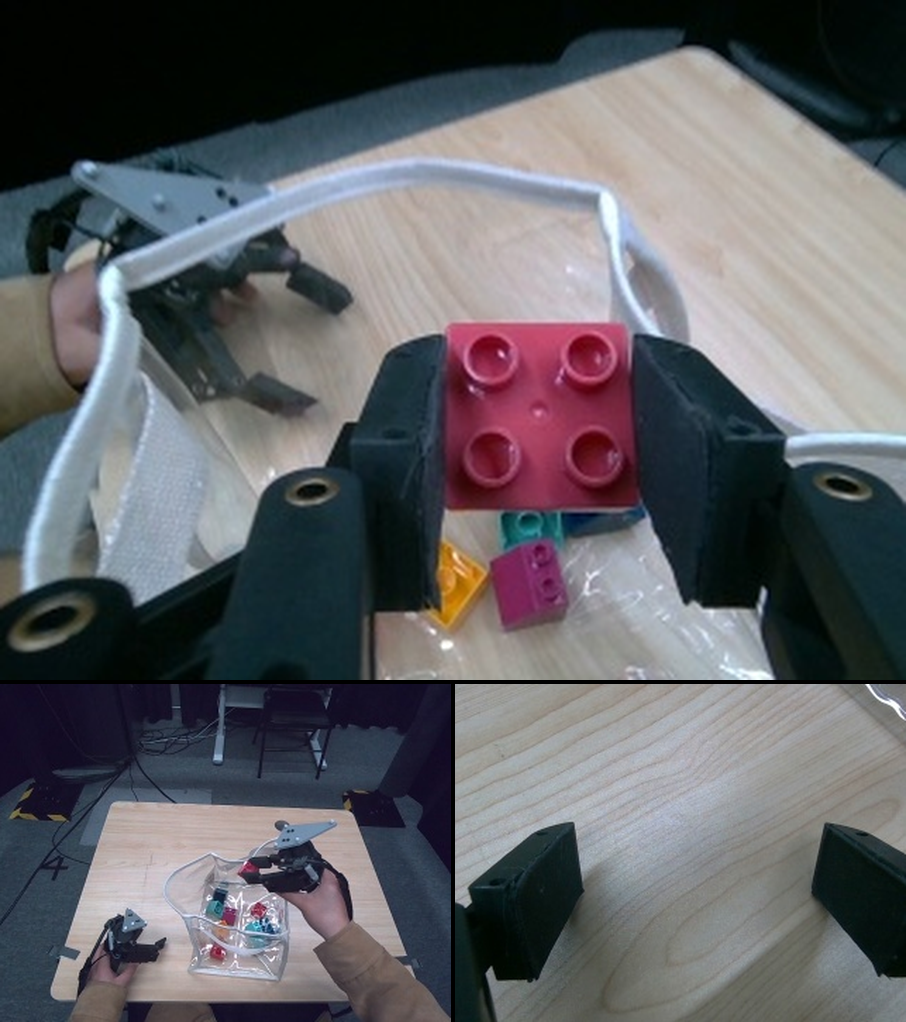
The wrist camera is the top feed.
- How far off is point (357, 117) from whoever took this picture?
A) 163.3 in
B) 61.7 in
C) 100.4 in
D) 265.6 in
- B
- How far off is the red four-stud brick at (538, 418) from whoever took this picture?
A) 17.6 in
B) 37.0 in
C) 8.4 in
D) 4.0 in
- D
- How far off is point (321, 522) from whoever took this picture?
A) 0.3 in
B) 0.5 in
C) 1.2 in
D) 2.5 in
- D
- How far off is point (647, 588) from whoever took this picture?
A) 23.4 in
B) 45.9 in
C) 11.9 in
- C
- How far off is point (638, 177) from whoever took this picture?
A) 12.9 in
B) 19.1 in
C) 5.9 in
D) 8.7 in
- B
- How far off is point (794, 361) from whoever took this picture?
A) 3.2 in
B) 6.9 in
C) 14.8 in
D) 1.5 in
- C
